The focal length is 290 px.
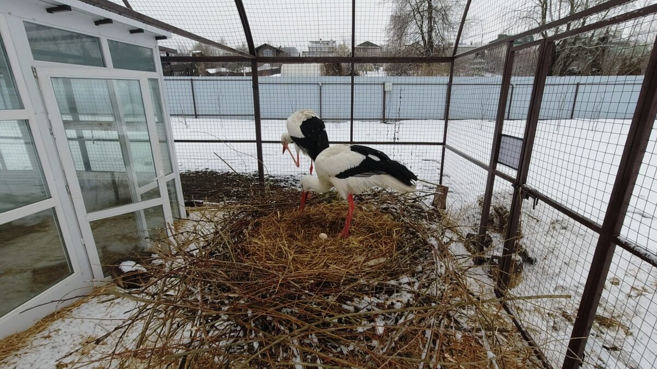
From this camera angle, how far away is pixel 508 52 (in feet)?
9.07

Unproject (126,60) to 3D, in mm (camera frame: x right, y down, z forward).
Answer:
(-2245, -1380, 3275)

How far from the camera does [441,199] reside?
3848mm

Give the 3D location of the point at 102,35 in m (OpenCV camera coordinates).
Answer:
(-2.23, -1.47, 2.91)

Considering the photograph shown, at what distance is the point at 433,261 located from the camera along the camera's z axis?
1786 mm

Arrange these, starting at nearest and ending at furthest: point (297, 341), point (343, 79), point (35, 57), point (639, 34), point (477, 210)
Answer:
point (297, 341)
point (639, 34)
point (35, 57)
point (477, 210)
point (343, 79)

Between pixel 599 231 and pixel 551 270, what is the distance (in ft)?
5.75

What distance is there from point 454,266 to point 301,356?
1018 millimetres

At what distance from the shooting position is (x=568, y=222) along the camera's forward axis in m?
3.59

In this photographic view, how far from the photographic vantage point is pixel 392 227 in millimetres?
2311

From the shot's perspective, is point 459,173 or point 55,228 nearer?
point 55,228

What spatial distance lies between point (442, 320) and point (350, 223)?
38.0 inches

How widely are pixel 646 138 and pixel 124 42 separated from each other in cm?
442

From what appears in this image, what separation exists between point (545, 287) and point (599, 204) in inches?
100

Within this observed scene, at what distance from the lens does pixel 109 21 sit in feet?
9.17

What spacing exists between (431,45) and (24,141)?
5140 mm

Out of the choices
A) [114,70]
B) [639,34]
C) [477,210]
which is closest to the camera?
[639,34]

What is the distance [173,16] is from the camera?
3.59m

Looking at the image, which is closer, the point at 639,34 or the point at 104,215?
the point at 639,34

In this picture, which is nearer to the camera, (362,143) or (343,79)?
(362,143)

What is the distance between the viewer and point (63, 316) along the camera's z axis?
8.87ft

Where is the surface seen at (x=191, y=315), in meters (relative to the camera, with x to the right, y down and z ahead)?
(-0.68, 0.65, 1.47)

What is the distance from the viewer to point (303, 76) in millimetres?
7668
